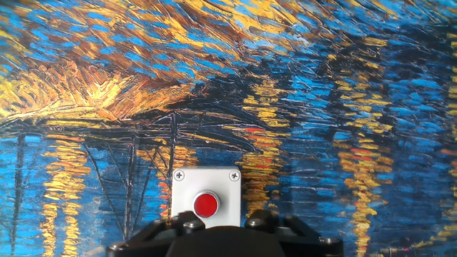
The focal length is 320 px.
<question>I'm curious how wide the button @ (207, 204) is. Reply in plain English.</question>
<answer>To fit around the button @ (207, 204), the fingers should spread 23 mm.</answer>
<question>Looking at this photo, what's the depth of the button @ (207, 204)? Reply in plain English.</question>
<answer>The range from the camera to the button @ (207, 204) is 309 mm.</answer>
